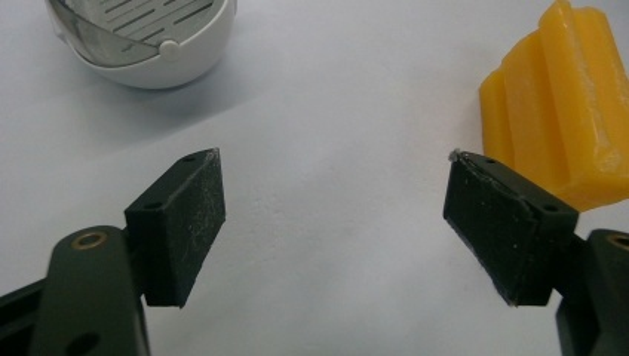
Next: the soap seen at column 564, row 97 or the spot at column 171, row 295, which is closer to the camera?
the spot at column 171, row 295
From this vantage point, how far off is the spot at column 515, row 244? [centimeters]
7.5 cm
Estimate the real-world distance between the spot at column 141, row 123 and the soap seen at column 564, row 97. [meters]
0.217 m
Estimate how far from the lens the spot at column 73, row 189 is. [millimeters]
161 mm
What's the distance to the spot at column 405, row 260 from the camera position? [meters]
0.167 m
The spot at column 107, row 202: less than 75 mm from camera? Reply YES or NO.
NO
